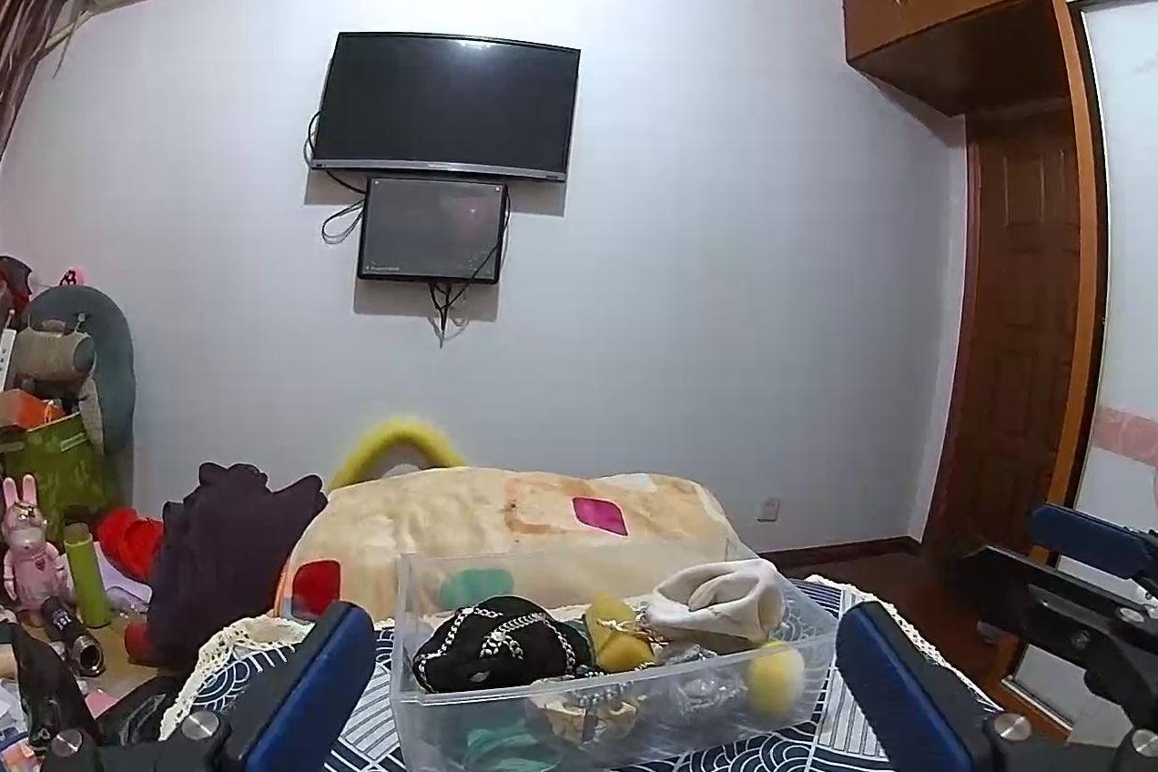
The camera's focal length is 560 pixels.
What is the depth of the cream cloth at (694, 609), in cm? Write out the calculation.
Physical size ≈ 9.2 cm
Edges: (644, 613), (785, 603)
Size in the image = √((785 - 644)² + (613 - 603)²) = 141 px
Depth = focal length × physical size / size in the image = 560 × 9.2 / 141 = 36.5 cm
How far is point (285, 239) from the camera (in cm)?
132.3
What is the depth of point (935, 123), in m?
1.880
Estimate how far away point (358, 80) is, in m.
1.206
